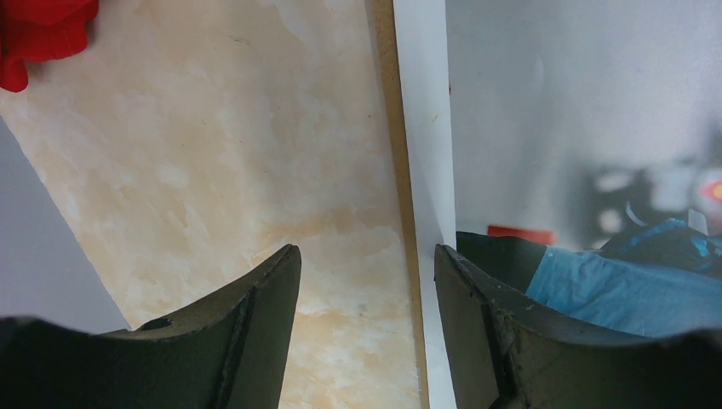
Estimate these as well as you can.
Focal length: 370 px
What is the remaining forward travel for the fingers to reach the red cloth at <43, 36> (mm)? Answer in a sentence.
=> The forward distance from the fingertips along the approach axis to the red cloth at <43, 36> is 52 millimeters.
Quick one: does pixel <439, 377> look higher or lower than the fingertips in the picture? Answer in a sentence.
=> Pixel <439, 377> is lower in the picture.
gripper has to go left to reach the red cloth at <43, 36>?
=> Yes.
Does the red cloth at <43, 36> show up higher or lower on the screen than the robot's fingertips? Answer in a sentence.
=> The red cloth at <43, 36> is higher in the photo.
